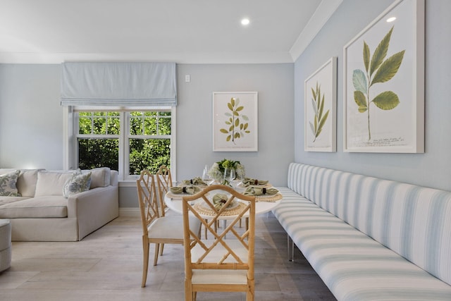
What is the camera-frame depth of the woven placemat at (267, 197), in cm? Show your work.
Edges: (255, 201), (282, 196)
Real span parallel to the image plane ~ 22.6 cm
Span in pixels = sqrt((282 - 255)**2 + (201 - 196)**2) = 27 px
Focal length ~ 220 px
Depth = focal length * real span / span in pixels = 220 * 22.6 / 27 = 184.1 cm
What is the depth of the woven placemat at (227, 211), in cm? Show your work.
Edges: (192, 206), (246, 206)
Real span parallel to the image plane ~ 35.9 cm
Span in pixels = 246 - 192 = 54 px
Depth = focal length * real span / span in pixels = 220 * 35.9 / 54 = 146.3 cm
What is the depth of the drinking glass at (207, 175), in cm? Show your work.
Edges: (205, 165), (212, 182)
Real span parallel to the image plane ~ 23.0 cm
Span in pixels = sqrt((212 - 205)**2 + (182 - 165)**2) = 18 px
Depth = focal length * real span / span in pixels = 220 * 23.0 / 18 = 281.1 cm
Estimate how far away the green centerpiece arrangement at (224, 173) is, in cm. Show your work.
Edges: (207, 172), (244, 172)
Real span parallel to the image plane ~ 39.3 cm
Span in pixels = 244 - 207 = 37 px
Depth = focal length * real span / span in pixels = 220 * 39.3 / 37 = 233.7 cm
